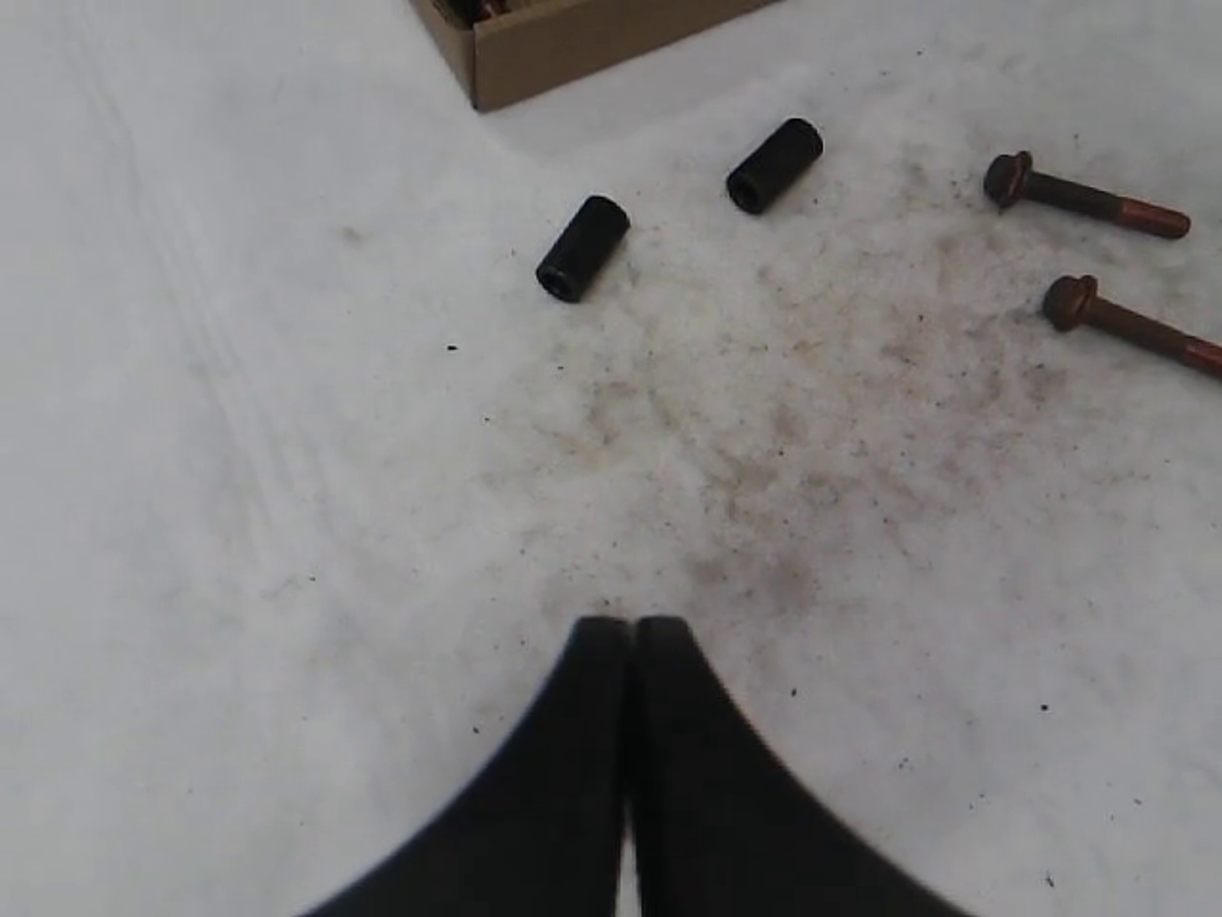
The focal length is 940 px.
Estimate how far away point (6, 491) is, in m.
0.279
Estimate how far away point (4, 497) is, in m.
0.279
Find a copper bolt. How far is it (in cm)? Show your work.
Position in the image: (1012, 180)
Edge pixels: (988, 175), (1161, 206)
Apparent size = sqrt((1161 - 988)^2 + (206 - 175)^2) = 176 px
Physical size: about 6.5 cm
Depth = focal length * physical size / apparent size = 940 * 6.5 / 176 = 34.7 cm
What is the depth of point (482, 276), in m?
0.319
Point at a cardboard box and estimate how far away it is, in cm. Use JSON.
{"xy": [506, 58], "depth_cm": 32.2}
